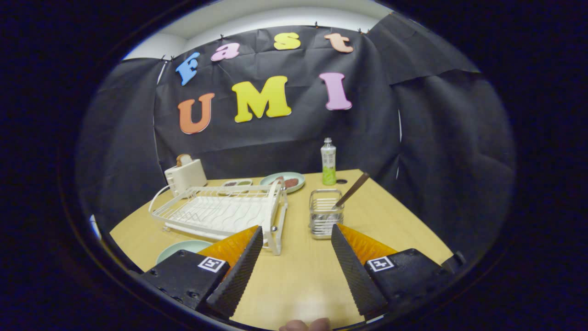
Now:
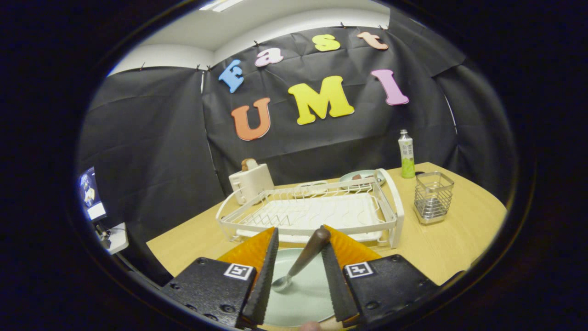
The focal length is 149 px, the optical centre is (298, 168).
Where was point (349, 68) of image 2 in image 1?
[300, 69]
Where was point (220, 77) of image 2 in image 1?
[177, 69]
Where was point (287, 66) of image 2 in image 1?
[238, 63]
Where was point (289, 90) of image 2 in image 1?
[233, 87]
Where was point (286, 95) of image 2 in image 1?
[229, 92]
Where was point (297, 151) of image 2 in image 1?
[230, 148]
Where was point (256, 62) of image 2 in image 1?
[212, 56]
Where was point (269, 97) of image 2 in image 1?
[214, 93]
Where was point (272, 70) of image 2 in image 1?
[223, 66]
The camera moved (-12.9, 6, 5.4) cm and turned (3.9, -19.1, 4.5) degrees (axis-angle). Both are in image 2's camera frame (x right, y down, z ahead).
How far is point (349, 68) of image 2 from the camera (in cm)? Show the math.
In image 1: (300, 69)
Lens distortion: too large to triangulate
Depth by eye ≈ 68.7 cm
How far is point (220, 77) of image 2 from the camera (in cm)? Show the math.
In image 1: (177, 69)
Lens distortion: too large to triangulate
Depth by eye ≈ 88.9 cm
